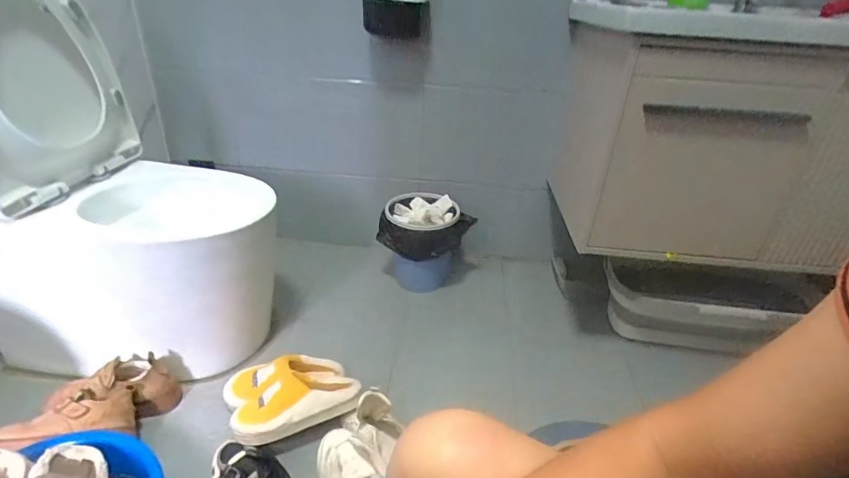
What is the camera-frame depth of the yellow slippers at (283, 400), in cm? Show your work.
Edges: (230, 426), (360, 381)
Actual size across the line of sight ≈ 28.7 cm
Size in the image = sqrt((360 - 230)^2 + (426 - 381)^2) = 138 px
Focal length ≈ 450 px
Depth = focal length * actual size / size in the image = 450 * 28.7 / 138 = 93.6 cm
